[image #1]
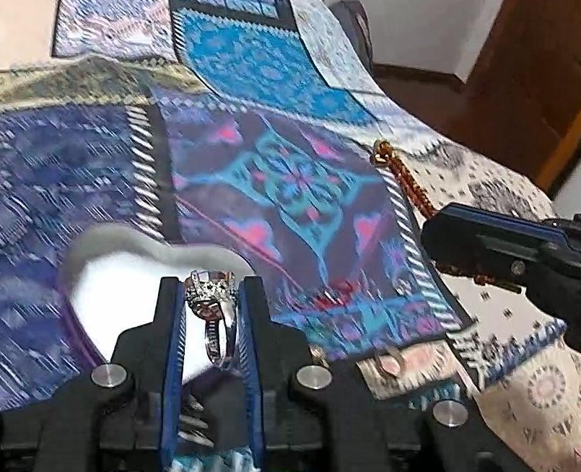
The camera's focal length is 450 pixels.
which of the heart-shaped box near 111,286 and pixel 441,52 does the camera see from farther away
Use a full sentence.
Out of the heart-shaped box near 111,286 and pixel 441,52, the one further from the camera is pixel 441,52.
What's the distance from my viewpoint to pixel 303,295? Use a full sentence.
The distance from the camera to pixel 303,295 is 28.1 cm.
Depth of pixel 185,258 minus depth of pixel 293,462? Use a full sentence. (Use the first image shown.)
The additional distance from the camera to pixel 185,258, beyond pixel 293,462, is 16.2 cm.
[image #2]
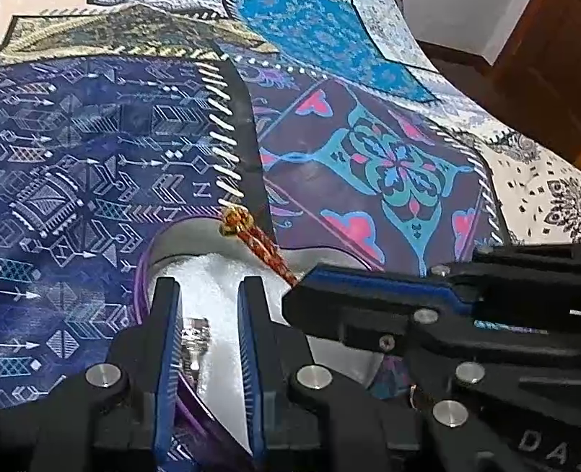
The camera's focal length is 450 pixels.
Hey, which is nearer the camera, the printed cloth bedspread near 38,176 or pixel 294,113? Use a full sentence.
For the printed cloth bedspread near 38,176 versus pixel 294,113, closer to the camera is the printed cloth bedspread near 38,176.
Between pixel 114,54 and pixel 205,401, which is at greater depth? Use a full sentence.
Of pixel 114,54 and pixel 205,401, the one sitting further away is pixel 114,54.
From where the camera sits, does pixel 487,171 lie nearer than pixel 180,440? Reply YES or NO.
NO
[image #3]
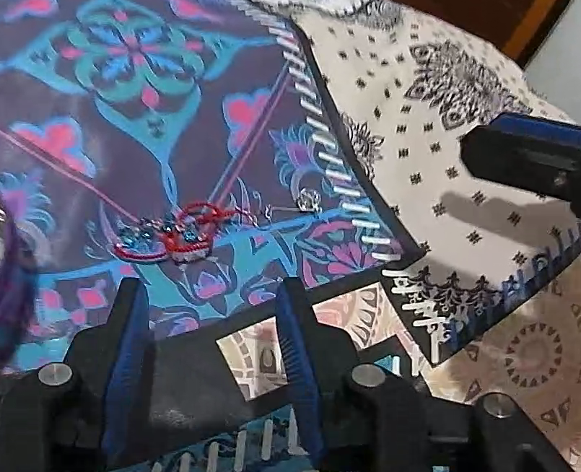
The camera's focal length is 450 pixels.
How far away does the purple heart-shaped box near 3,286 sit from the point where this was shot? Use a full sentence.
The z-distance from the camera to the purple heart-shaped box near 3,286 is 10.9 cm.
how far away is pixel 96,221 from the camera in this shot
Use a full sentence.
Pixel 96,221 sits 16.2 cm from the camera.
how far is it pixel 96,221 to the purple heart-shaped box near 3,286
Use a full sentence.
The purple heart-shaped box near 3,286 lies at a distance from pixel 96,221 of about 5.8 cm.
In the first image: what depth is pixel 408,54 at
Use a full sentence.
The camera depth at pixel 408,54 is 199.2 cm.
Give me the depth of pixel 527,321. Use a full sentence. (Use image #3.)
The range from the camera to pixel 527,321 is 18.2 cm.
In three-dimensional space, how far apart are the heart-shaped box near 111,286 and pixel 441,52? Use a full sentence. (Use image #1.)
The 3D distance between the heart-shaped box near 111,286 and pixel 441,52 comes to 226.6 cm.
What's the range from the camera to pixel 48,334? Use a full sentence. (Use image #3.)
The z-distance from the camera to pixel 48,334 is 13.3 cm.
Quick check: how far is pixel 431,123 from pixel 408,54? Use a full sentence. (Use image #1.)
The estimated distance from pixel 408,54 to pixel 431,123 is 38.9 cm.
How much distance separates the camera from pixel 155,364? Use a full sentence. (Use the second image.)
From the lens, pixel 155,364 is about 8.2 cm away.
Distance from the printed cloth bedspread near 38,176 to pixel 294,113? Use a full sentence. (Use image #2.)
The 3D distance between pixel 294,113 and the printed cloth bedspread near 38,176 comes to 14.9 cm.
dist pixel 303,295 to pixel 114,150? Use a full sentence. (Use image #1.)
Pixel 114,150 lies at a distance from pixel 303,295 of about 15.6 cm.
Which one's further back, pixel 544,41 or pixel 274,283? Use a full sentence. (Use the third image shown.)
Between pixel 544,41 and pixel 274,283, the greater distance from the camera belongs to pixel 544,41.
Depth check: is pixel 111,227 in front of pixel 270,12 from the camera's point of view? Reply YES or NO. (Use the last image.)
YES
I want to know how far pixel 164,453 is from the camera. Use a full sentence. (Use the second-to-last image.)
The depth of pixel 164,453 is 7.0 cm.
